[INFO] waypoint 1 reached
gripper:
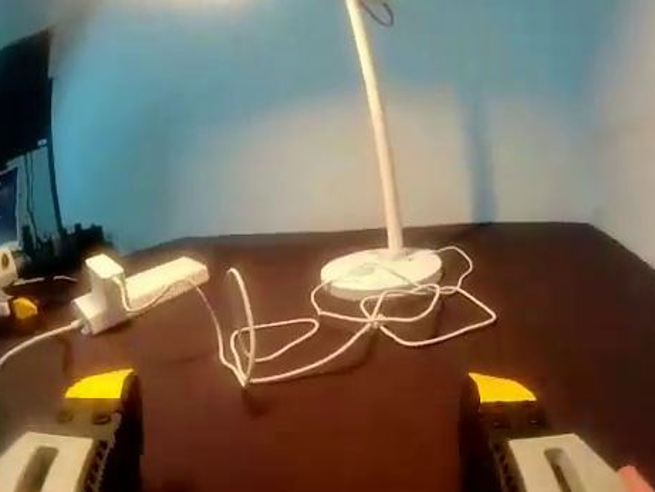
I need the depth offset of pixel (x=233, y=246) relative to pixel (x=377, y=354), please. 46.5 centimetres.
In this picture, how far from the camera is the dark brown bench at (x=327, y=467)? 11.5 centimetres.
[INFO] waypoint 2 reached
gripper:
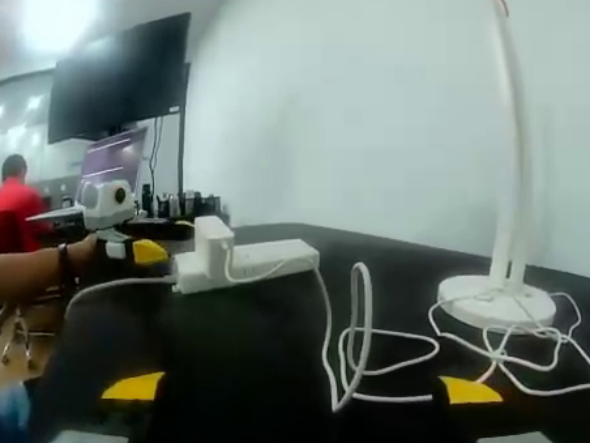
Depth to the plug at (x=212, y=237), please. 27.1 centimetres.
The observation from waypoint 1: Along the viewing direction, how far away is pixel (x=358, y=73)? 56.9 centimetres.
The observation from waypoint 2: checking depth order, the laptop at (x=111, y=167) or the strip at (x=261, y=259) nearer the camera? The strip.
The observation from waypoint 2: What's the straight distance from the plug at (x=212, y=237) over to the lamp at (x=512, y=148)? 32.7 centimetres.
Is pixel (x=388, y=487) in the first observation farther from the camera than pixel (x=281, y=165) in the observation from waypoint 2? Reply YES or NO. NO.
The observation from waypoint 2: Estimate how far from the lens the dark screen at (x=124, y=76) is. 68.8 centimetres.
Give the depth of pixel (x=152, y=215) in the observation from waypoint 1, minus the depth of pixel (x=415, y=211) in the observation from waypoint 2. 37.6 centimetres.
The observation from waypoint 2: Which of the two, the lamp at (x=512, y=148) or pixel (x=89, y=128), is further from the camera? Pixel (x=89, y=128).
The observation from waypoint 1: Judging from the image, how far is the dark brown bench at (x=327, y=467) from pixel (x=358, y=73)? 66.1 centimetres.
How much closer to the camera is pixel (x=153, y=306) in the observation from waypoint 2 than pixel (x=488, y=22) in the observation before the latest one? 15.5 centimetres.
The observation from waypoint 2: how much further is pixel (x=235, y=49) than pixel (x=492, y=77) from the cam 105.2 centimetres.
